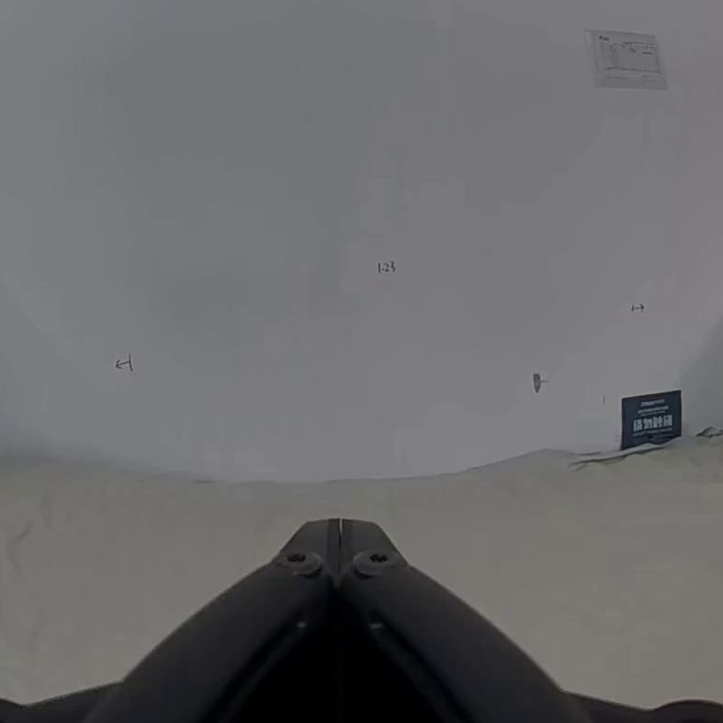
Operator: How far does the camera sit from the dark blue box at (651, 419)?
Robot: about 44.5 inches
